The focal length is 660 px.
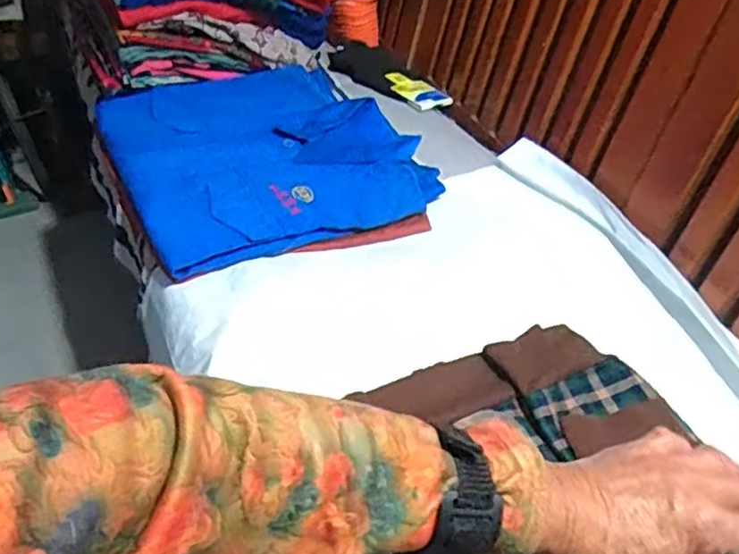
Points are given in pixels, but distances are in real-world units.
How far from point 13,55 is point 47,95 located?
0.099 metres

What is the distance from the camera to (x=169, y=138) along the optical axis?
79.9 centimetres

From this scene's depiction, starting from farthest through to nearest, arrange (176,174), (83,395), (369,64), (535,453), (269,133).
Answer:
(369,64) > (269,133) > (176,174) > (535,453) > (83,395)

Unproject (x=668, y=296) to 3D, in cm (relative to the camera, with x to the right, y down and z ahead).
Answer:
(28.4, 1.7, 67.4)

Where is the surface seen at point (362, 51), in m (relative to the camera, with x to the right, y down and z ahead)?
(-0.013, -0.359, 1.041)

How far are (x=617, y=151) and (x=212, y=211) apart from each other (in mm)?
442

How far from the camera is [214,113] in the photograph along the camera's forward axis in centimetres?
86.0

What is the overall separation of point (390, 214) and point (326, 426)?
1.457 feet

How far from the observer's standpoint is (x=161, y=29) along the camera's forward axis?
0.841 meters

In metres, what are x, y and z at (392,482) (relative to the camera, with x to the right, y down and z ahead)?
(0.010, 0.099, 0.331)

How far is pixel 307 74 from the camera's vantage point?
37.23 inches

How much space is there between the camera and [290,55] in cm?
93.0

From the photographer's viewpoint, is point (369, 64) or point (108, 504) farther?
point (369, 64)

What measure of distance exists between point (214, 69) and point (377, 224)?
0.366m

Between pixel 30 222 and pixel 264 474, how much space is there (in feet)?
3.859

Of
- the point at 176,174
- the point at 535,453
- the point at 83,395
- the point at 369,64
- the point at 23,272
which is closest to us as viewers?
the point at 83,395

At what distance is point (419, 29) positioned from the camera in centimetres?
102.1

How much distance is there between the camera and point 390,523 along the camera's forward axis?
0.326m

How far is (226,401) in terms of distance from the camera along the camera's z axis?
0.304 m

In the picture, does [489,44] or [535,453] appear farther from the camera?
[489,44]

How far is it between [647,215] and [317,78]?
486 mm

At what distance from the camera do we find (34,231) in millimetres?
1239

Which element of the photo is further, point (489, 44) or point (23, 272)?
point (23, 272)
